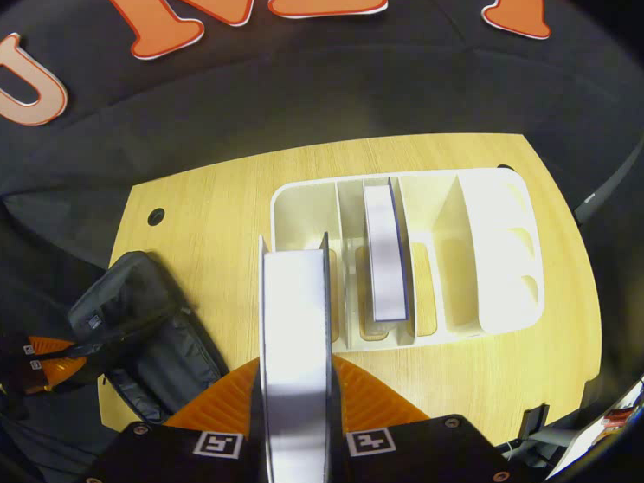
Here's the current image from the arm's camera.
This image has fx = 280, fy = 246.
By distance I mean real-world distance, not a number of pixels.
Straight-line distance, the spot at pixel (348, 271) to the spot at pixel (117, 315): 46.7 centimetres.
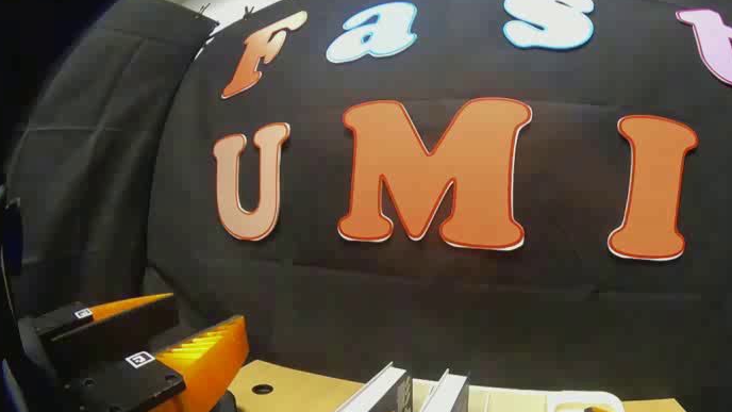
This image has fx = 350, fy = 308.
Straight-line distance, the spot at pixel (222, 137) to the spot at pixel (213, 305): 52.0 centimetres.
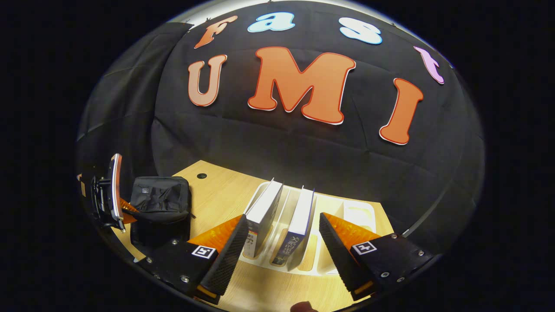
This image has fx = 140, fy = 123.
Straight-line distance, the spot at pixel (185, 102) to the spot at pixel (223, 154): 42.0 centimetres.
